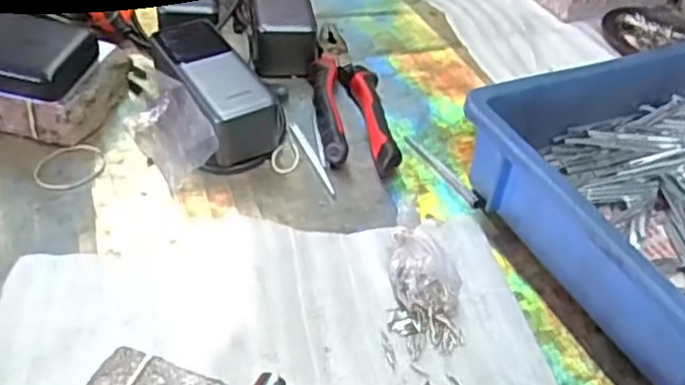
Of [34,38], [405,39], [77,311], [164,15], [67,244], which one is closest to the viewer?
[77,311]

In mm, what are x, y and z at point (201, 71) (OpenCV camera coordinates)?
(-109, -94, 539)

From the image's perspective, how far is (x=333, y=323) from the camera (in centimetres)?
43.2

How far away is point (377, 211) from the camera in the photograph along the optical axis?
1.697 feet

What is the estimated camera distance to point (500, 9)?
2.495 feet

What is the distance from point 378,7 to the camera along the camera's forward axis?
0.751m

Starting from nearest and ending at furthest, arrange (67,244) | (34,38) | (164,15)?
(67,244)
(34,38)
(164,15)

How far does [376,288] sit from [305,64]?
0.259 m

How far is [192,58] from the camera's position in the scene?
1.831ft

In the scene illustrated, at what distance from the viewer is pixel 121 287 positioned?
1.438 ft

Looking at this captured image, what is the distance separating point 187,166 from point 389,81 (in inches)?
9.05

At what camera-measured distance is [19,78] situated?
0.495m

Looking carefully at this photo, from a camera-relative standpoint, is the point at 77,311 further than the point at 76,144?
No

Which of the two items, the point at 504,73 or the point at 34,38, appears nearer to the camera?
the point at 34,38

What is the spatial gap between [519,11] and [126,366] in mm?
600

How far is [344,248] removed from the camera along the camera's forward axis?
0.481 m

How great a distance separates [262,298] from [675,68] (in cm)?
43.2

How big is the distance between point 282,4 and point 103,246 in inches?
11.17

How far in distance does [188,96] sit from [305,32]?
139mm

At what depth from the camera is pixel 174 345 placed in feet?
1.338

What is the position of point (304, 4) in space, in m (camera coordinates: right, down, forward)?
(-0.035, -0.172, 0.634)

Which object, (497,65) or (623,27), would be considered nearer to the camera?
(497,65)

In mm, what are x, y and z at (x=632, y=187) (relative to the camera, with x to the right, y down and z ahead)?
(228, -4, 548)
